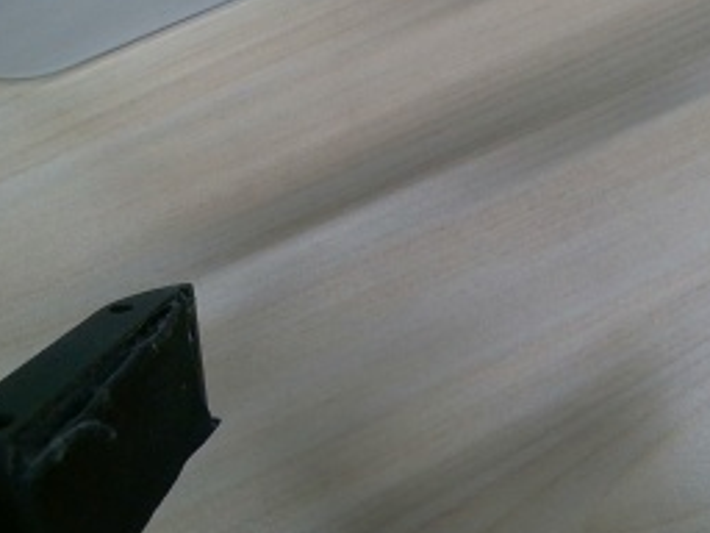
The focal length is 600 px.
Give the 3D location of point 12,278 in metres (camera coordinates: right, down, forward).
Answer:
(-0.074, 0.003, 0.143)

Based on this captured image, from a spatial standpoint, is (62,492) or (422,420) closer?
(62,492)

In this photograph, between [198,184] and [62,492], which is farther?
[198,184]

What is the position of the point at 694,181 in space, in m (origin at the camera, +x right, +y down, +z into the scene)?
(0.077, -0.019, 0.127)

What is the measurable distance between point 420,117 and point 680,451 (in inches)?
3.62

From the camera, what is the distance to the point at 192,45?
0.492ft

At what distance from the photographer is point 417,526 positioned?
119 mm

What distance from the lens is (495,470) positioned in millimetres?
119

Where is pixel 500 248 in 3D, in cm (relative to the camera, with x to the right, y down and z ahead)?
(3.2, -0.4, 12.9)

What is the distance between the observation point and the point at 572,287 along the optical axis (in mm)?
125

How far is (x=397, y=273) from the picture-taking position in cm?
13.1

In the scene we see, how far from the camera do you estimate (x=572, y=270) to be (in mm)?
126

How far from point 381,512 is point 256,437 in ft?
0.098

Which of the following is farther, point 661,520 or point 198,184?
point 198,184

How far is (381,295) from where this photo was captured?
13.0cm

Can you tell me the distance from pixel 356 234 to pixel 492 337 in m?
0.037

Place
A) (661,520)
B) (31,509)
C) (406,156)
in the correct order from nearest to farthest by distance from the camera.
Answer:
(31,509)
(661,520)
(406,156)

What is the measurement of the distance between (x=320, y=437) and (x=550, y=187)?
0.074 m

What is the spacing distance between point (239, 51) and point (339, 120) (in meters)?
0.030

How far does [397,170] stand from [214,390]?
6.2 centimetres

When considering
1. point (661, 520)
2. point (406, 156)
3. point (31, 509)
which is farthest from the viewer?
point (406, 156)

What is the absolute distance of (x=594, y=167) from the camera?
0.130m

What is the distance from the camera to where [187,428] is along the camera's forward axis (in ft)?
0.299
